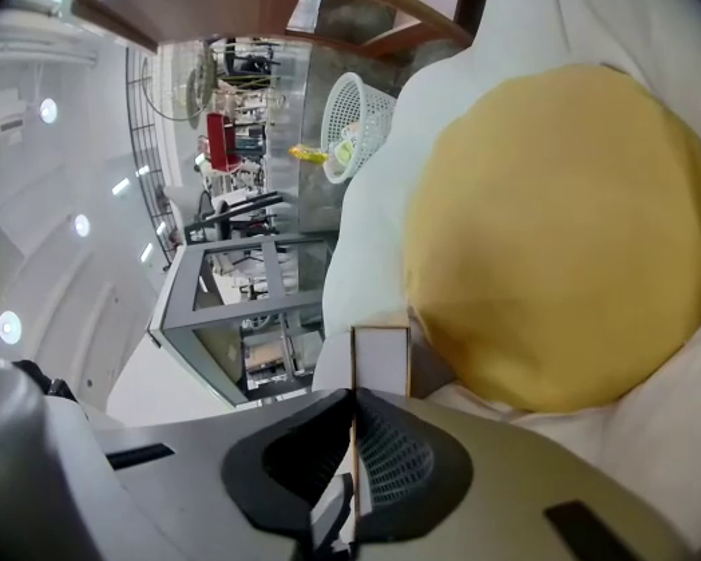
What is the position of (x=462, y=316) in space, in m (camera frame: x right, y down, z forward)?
(0.134, 0.043, 0.222)

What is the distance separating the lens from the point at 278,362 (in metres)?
2.46

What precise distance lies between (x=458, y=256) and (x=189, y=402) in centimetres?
335.0

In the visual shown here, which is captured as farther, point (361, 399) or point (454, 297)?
point (454, 297)

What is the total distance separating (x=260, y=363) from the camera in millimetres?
2348

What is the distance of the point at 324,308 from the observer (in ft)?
1.68

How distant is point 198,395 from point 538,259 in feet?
11.01

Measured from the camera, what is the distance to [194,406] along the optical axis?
2.01 meters

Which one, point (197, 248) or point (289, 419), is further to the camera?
point (197, 248)

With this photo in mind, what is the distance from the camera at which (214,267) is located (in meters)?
1.89

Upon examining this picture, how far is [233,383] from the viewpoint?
0.73 m

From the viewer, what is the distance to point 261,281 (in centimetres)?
306.3

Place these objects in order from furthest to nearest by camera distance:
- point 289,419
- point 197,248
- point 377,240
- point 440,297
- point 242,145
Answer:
point 242,145
point 197,248
point 377,240
point 440,297
point 289,419

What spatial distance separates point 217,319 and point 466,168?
592 millimetres

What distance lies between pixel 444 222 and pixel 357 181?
0.25 m

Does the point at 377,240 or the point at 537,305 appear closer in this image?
the point at 537,305

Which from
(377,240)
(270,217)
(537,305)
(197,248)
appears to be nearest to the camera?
(537,305)

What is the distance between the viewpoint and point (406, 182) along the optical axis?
0.994 feet

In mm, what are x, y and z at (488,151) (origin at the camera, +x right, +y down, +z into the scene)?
(142, -135, 166)

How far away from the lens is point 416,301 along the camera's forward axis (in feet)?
1.02

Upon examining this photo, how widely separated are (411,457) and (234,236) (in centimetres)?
204.5

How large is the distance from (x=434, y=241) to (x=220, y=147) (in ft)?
10.51

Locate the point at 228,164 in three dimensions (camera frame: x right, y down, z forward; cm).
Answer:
(-169.7, -163.3, 237.1)
